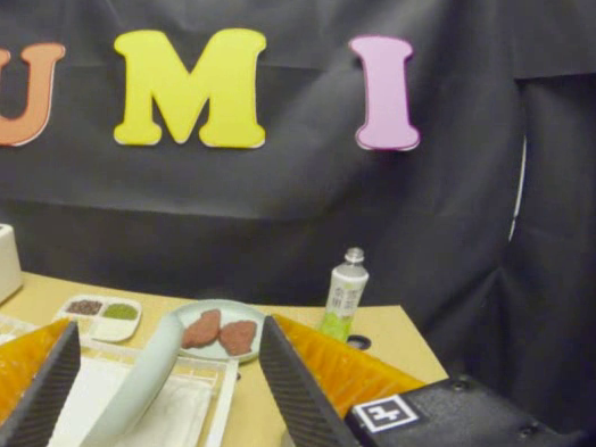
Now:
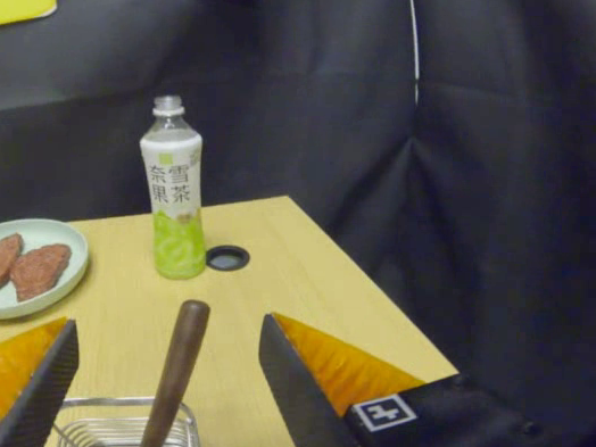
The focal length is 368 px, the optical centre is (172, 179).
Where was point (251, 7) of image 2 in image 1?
[404, 157]
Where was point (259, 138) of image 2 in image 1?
[389, 259]
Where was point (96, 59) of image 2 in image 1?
[290, 189]
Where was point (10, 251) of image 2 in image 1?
[214, 321]
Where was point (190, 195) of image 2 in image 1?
[353, 305]
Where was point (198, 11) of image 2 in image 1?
[367, 160]
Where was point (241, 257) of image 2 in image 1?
[365, 343]
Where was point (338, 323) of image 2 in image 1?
hidden
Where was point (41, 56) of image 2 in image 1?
[251, 179]
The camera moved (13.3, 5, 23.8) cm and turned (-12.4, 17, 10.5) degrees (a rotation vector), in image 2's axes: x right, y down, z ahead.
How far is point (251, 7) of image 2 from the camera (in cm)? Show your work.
In image 1: (404, 157)
Lens distortion: too large to triangulate
Estimated depth ≈ 56.5 cm
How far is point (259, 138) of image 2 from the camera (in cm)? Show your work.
In image 1: (389, 259)
Lens distortion: too large to triangulate
Estimated depth ≈ 65.7 cm
